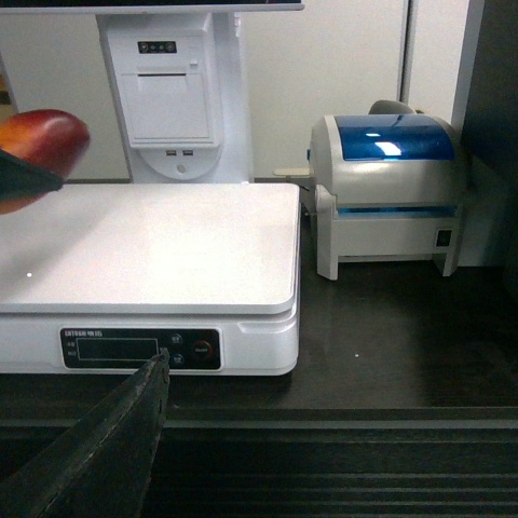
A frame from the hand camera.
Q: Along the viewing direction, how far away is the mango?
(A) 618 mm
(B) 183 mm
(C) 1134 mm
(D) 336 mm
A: D
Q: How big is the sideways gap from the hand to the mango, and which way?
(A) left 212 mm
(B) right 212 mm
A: A
